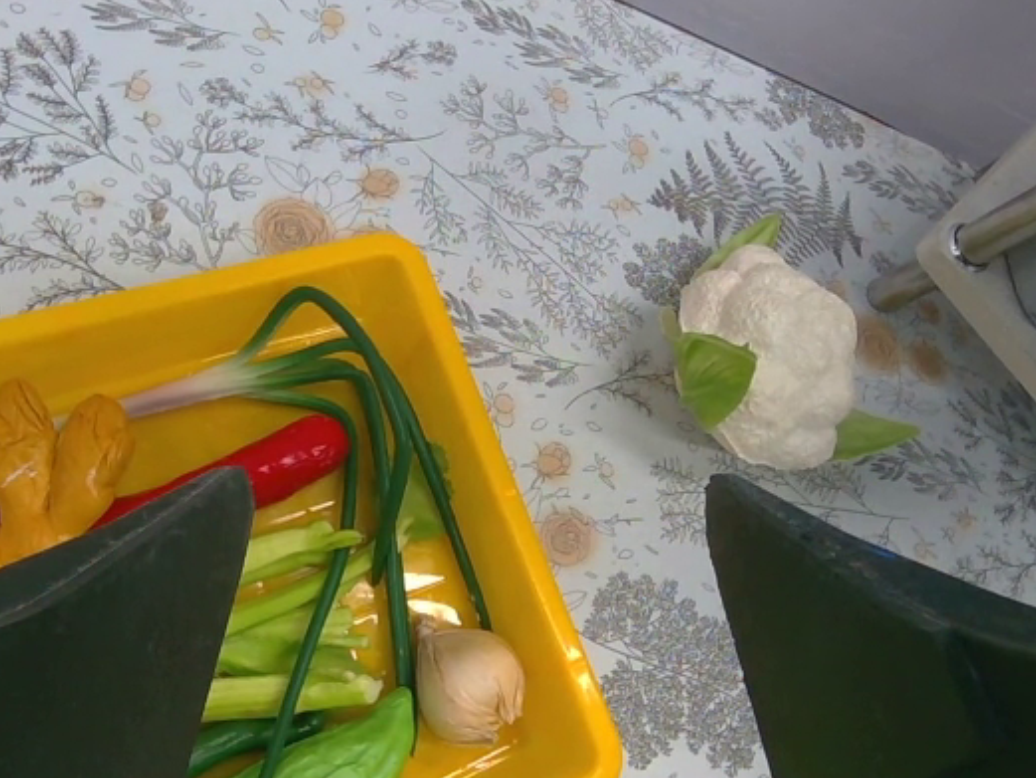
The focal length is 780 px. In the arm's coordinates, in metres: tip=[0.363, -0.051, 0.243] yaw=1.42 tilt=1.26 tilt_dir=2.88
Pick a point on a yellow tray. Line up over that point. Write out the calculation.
Yellow tray: pixel (519, 570)
Spot straight below the gripper: (325, 600)
Gap right in the picture: about 0.075 m
Gap up in the picture: about 0.012 m
Picture right, in the arm's axes = (cos(yaw), sin(yaw)) = (cos(1.42), sin(1.42)) = (0.150, 0.989)
Picture up, in the arm's axes = (-sin(yaw), cos(yaw)) = (-0.989, 0.150)
Move = gap right * picture right + gap up * picture up = 0.075 * (0.150, 0.989) + 0.012 * (-0.989, 0.150) = (-0.001, 0.076) m
Target = tip + move = (0.363, -0.051) + (-0.001, 0.076) = (0.362, 0.025) m
Length of the move = sqrt((-0.001)^2 + 0.076^2) = 0.076 m
Already lined up (within 0.02 m)? 0.076 >= 0.02, so no
